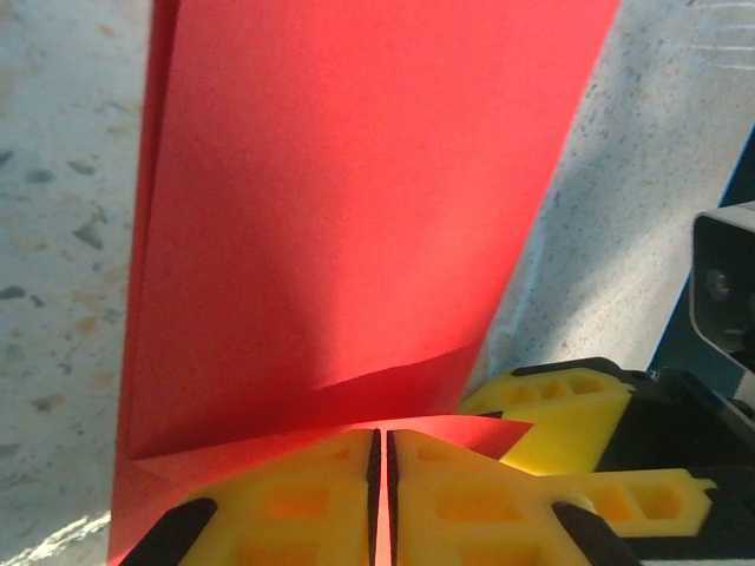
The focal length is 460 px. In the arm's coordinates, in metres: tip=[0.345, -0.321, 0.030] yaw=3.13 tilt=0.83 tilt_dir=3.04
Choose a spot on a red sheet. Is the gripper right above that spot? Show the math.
Red sheet: pixel (349, 158)
Spot straight below the gripper: (326, 406)
Error right in the picture ≈ 0.008 m
Error up in the picture ≈ 0.054 m
Picture right, in the arm's axes = (cos(yaw), sin(yaw)) = (cos(3.13), sin(3.13)) = (-1.000, 0.012)
Picture up, in the arm's axes = (-sin(yaw), cos(yaw)) = (-0.012, -1.000)
Move = error right * picture right + error up * picture up = 0.008 * (-1.000, 0.012) + 0.054 * (-0.012, -1.000) = (-0.009, -0.054) m
Target = tip + move = (0.345, -0.321) + (-0.009, -0.054) = (0.336, -0.375) m
Distance to move = sqrt((-0.009)^2 + (-0.054)^2) = 0.055 m
Lined up (within 0.02 m)? 0.055 >= 0.02, so no
